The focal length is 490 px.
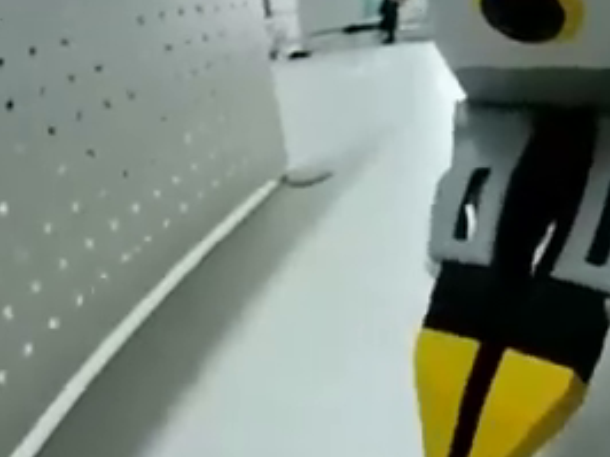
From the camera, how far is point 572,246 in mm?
118

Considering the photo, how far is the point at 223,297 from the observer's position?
35.1cm

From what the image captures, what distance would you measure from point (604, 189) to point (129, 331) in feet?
1.037

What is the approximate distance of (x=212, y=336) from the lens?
0.311 m

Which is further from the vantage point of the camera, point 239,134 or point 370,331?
point 239,134

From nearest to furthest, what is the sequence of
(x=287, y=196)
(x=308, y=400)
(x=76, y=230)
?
(x=308, y=400)
(x=76, y=230)
(x=287, y=196)

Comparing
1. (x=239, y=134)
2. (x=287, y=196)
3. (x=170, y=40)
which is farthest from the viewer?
(x=287, y=196)

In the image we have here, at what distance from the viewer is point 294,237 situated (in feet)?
1.356

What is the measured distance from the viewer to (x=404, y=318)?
0.926 feet

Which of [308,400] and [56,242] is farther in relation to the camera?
[56,242]

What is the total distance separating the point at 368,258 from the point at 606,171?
0.241 m

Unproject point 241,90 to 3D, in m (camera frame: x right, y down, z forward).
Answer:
(-0.067, -0.136, 0.472)

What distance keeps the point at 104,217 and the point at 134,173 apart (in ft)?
0.138

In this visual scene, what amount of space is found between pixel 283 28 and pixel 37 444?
421.3cm

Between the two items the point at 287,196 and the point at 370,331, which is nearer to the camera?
the point at 370,331

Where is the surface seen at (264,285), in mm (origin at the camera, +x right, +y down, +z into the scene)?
(-30, 41, 353)

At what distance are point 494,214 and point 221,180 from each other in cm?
33.9

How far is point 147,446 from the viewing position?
0.769 ft

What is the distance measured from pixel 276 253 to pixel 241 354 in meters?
0.121

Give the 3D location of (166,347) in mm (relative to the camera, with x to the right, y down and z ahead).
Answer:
(-95, 75, 311)

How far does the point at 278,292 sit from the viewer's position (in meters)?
0.341

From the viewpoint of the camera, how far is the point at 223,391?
0.855ft

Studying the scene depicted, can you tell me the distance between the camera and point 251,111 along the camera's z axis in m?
0.491
